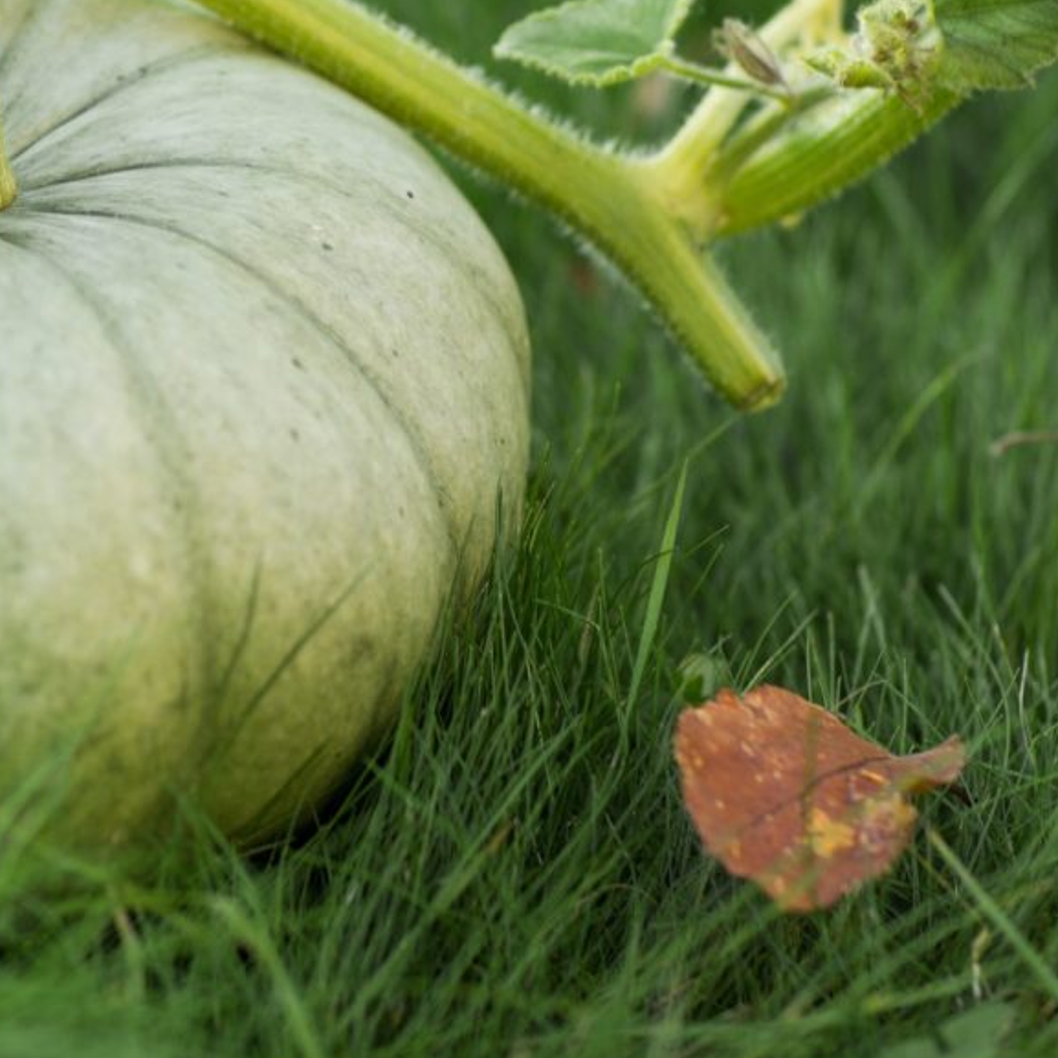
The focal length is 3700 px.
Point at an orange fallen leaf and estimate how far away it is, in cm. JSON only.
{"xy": [798, 794], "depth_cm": 67.9}
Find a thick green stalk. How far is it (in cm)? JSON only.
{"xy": [385, 79], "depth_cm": 78.1}
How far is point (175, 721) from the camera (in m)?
0.652
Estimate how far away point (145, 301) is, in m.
0.668
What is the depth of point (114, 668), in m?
0.641
